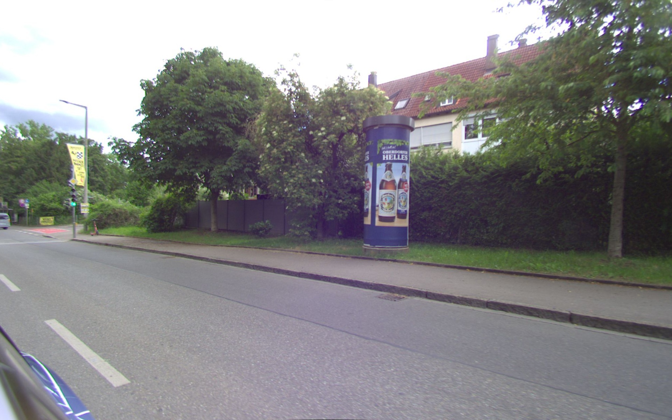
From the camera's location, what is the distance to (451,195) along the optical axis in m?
12.2

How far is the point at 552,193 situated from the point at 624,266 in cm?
331

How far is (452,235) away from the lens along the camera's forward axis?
12525mm

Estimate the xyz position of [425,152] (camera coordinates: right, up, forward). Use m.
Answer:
(3.62, 2.11, 13.37)

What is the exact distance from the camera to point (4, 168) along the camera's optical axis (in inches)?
2315

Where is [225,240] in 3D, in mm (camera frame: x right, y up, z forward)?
(-5331, -1550, 17743)

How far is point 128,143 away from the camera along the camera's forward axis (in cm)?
1763

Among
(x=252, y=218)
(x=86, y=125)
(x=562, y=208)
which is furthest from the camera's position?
(x=86, y=125)

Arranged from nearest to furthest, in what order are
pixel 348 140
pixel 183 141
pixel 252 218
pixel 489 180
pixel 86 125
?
pixel 489 180
pixel 348 140
pixel 183 141
pixel 252 218
pixel 86 125

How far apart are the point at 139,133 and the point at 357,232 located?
45.0 feet

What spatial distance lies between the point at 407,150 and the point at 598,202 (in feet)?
17.4

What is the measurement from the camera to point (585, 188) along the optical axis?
9700 millimetres

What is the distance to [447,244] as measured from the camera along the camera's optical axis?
41.1 feet

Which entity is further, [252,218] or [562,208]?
[252,218]

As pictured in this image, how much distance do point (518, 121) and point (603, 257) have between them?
3.68 meters

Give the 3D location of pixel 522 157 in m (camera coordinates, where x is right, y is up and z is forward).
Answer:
(5.02, 1.31, 9.17)

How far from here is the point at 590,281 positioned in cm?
678

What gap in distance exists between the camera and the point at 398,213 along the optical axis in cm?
1033

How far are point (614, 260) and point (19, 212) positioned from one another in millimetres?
65732

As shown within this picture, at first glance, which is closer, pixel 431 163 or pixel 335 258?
pixel 335 258

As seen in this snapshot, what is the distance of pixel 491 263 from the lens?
8464 millimetres

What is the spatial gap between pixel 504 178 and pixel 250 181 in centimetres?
1091

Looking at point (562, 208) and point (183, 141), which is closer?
point (562, 208)
